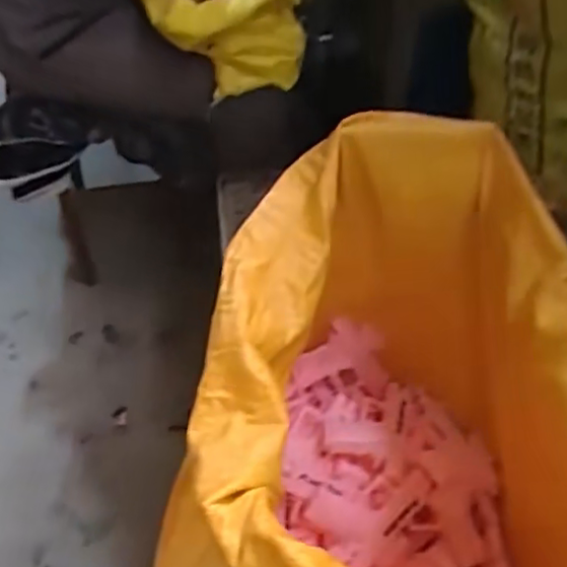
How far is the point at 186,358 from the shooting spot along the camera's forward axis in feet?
4.340

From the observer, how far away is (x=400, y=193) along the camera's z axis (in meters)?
0.748

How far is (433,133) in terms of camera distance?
2.288 ft

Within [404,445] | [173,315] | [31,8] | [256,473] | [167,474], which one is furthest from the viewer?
[173,315]

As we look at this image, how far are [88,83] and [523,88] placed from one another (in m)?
0.727

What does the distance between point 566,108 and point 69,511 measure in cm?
106.0

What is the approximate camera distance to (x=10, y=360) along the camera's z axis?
4.443 ft

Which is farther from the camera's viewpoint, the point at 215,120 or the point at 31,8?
the point at 215,120

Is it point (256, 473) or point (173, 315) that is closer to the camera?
point (256, 473)

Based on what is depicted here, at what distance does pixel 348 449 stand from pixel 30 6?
79.3 centimetres

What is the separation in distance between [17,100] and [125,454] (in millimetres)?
663

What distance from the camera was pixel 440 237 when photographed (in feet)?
2.613

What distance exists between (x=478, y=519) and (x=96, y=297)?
101.6cm

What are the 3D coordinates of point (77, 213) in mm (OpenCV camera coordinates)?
(-459, -156, 1472)

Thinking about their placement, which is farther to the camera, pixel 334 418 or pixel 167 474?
pixel 167 474

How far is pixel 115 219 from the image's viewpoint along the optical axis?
1.452 metres

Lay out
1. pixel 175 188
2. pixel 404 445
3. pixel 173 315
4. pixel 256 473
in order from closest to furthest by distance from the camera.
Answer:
pixel 256 473, pixel 404 445, pixel 175 188, pixel 173 315

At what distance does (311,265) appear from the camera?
2.148ft

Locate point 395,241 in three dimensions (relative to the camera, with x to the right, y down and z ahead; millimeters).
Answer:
(136, -51, 814)

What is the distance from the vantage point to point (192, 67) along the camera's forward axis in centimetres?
110.5

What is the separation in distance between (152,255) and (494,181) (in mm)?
924

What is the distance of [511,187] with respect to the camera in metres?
0.705

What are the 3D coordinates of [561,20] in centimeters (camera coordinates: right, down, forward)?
(41.2, -38.9, 97.0)
